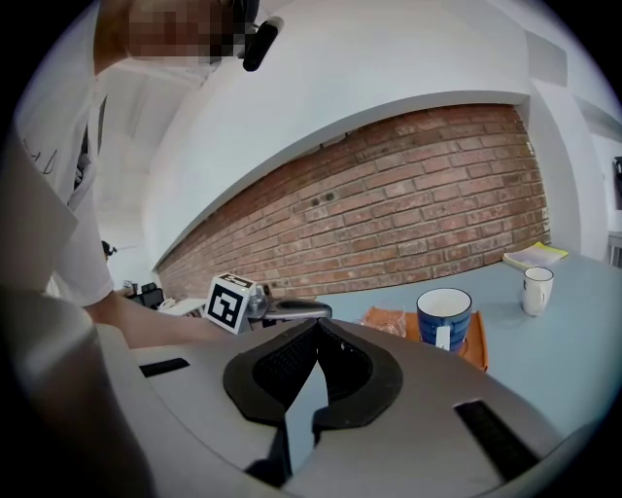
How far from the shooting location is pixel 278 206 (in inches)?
28.76

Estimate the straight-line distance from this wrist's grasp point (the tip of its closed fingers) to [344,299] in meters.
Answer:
0.555

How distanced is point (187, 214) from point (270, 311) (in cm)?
124.8

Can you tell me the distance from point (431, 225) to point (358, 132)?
0.481m

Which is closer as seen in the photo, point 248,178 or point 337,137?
point 337,137

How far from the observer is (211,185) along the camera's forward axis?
2.399 ft

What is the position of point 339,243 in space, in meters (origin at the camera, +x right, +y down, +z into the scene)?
(0.099, -0.024, 0.641)

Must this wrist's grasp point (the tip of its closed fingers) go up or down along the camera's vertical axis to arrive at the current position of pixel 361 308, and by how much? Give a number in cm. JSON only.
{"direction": "down", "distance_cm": 16.6}

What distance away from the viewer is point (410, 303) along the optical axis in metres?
0.426

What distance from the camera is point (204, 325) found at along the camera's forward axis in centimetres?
17.9

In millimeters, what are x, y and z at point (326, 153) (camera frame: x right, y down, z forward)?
(40, -425, 585)

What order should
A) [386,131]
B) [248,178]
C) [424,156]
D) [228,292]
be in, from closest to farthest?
[228,292], [424,156], [386,131], [248,178]

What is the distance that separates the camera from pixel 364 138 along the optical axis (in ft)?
1.671

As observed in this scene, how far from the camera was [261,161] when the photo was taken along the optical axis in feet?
1.847

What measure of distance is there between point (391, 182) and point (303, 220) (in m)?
0.413

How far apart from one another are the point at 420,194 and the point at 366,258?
13.17 inches

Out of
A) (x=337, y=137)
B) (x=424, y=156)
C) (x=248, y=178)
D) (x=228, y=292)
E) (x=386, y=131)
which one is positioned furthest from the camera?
(x=248, y=178)

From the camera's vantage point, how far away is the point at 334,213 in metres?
0.625

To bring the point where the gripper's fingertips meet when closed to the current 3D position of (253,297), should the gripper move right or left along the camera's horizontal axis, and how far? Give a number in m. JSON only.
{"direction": "left", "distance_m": 0.096}

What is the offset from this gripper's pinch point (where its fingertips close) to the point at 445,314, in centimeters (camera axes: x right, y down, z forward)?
(17.6, 3.3, 4.1)

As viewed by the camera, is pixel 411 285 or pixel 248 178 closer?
pixel 411 285

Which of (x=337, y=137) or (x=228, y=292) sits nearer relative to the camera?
(x=228, y=292)

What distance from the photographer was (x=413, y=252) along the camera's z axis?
1.721ft

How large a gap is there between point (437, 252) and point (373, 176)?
0.395m

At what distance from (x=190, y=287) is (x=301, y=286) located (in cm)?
164.2

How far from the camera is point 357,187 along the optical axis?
22.28 inches

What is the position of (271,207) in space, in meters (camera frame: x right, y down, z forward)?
(-0.241, -0.220, 0.747)
